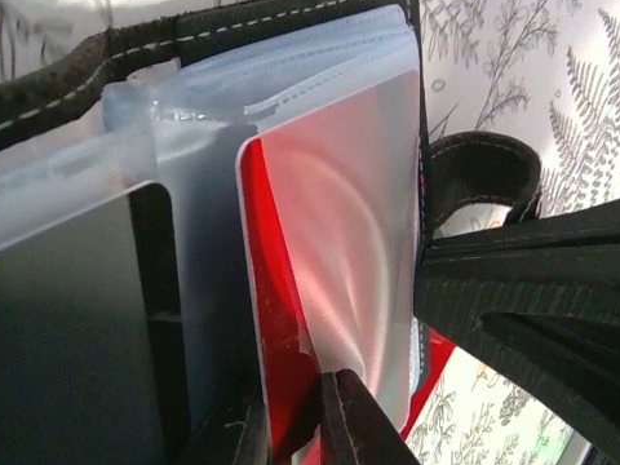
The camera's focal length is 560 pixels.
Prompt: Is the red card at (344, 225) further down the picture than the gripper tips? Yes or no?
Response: No

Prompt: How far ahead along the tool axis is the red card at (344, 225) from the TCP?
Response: 1.4 cm

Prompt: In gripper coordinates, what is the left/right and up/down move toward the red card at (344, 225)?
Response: 0.8 cm right / 2.6 cm up

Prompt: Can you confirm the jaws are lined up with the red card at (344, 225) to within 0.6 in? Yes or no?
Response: No

